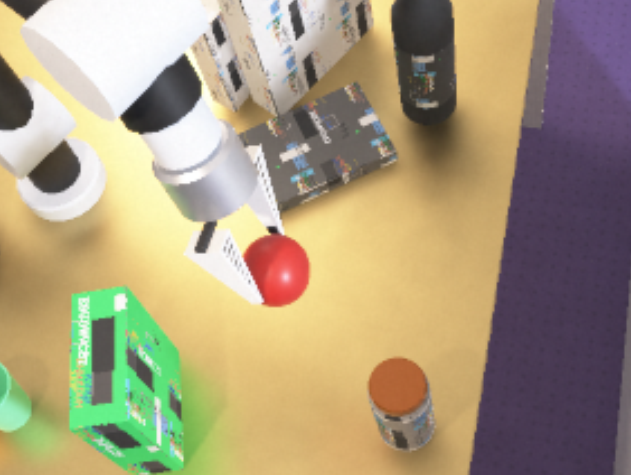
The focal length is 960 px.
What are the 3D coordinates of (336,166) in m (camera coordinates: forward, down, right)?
(1.263, -0.093, 0.028)

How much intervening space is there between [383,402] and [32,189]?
1.985 feet

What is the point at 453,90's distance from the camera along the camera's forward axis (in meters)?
1.261

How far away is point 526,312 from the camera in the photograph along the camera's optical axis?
2.037m

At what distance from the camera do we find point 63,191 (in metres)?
1.297

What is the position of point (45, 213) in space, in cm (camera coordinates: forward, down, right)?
(130.0, -3.1, -36.2)

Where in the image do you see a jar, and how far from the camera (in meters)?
[401,404], 0.975 meters

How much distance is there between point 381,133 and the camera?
127.6 cm

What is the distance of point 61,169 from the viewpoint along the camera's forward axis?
49.76 inches

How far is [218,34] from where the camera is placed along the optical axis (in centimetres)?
123.1

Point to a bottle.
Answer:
(424, 39)

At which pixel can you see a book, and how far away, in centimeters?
(321,146), 128.1 centimeters

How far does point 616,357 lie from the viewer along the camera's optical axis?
6.437ft

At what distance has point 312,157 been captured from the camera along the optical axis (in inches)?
50.19
